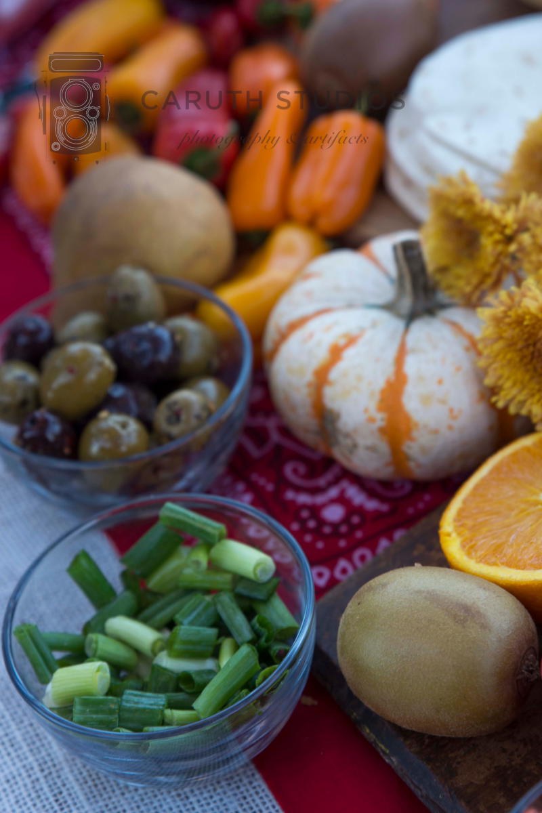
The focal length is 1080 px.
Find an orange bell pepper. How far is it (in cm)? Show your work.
Pixel: (267, 161)
Endpoints: (246, 231), (292, 80)
Span in the image = √((292 - 246)² + (231 - 80)²) = 158 px
Actual span ≈ 7.6 cm
Distance from the camera = focal length · actual span / span in the image = 1080 · 7.6 / 158 = 51.9 cm
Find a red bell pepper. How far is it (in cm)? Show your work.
Pixel: (199, 127)
Endpoints: (196, 72), (200, 175)
Span in the image = √((200 - 196)² + (175 - 72)²) = 103 px
Actual span ≈ 5.0 cm
Distance from the camera = focal length · actual span / span in the image = 1080 · 5.0 / 103 = 52.4 cm
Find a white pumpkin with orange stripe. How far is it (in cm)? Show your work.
Pixel: (381, 365)
Endpoints: (305, 267), (467, 470)
Span in the image = √((467 - 305)² + (470 - 267)²) = 260 px
Actual span ≈ 9.8 cm
Distance from the camera = focal length · actual span / span in the image = 1080 · 9.8 / 260 = 40.7 cm
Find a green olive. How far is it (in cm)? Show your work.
Pixel: (76, 379)
Endpoints: (51, 410), (102, 347)
Span in the image = √((102 - 51)² + (410 - 347)²) = 81 px
Actual span ≈ 3.0 cm
Distance from the camera = focal length · actual span / span in the image = 1080 · 3.0 / 81 = 40.0 cm
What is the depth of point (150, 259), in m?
0.478
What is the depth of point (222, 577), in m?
0.363
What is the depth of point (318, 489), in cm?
42.7
